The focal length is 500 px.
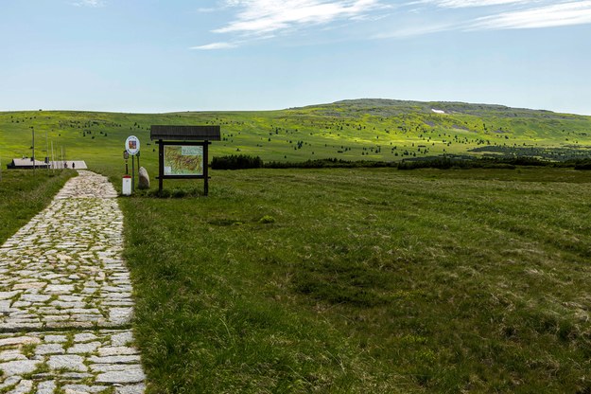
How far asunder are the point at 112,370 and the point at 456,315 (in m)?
7.33

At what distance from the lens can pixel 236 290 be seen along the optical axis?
11414 millimetres

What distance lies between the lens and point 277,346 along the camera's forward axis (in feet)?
26.2

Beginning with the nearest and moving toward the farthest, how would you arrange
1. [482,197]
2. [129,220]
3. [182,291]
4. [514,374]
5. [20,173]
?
1. [514,374]
2. [182,291]
3. [129,220]
4. [482,197]
5. [20,173]

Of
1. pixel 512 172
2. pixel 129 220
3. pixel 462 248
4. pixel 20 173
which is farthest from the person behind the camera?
pixel 512 172

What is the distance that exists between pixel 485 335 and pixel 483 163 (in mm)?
66701

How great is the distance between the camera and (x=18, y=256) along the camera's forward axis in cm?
1380

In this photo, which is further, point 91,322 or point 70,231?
point 70,231

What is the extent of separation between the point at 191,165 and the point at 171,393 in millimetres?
26269

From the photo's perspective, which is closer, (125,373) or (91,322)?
(125,373)

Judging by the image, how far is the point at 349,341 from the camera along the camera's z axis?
9609mm

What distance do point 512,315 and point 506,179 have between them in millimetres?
44113

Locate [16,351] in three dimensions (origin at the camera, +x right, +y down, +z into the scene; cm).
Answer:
(-410, 227, 740)

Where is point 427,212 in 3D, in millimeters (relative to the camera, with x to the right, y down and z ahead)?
(6478, 763, 24609)

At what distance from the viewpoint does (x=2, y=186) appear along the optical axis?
32.7 m

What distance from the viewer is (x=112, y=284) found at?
11.2 metres

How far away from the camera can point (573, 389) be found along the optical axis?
323 inches

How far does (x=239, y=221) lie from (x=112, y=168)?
5546 centimetres

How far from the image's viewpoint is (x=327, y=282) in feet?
43.7

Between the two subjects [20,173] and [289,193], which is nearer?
[289,193]

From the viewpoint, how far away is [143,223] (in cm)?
1942

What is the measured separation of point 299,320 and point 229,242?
7476 mm

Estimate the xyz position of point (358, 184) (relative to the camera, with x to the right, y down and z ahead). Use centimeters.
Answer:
(521, -105, 4134)
